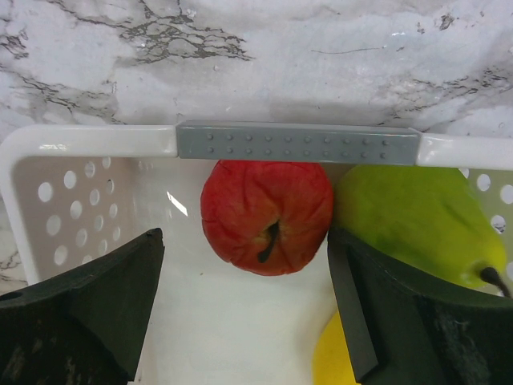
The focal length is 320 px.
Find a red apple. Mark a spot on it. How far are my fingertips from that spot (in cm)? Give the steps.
Where the fingertips would meet: pixel (246, 236), depth ≈ 14.9 cm
Red apple: pixel (264, 204), depth ≈ 13.2 cm
Ahead = object depth − fingertip depth = 13.2 − 14.9 = -1.7 cm
Right of the fingertips ≈ 0.8 cm
Down from the fingertips ≈ -1.5 cm
Straight-line distance = √(ahead² + right² + down²) = √((-1.7)² + 0.8² + (-1.5)²) = 2.4 cm
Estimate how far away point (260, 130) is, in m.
0.103
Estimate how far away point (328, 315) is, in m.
0.231
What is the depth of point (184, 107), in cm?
18.0
